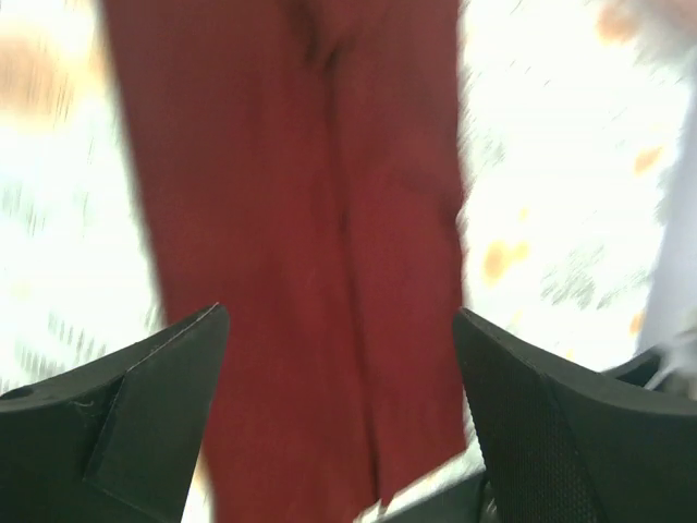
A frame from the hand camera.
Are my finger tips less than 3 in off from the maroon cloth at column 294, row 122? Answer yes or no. no
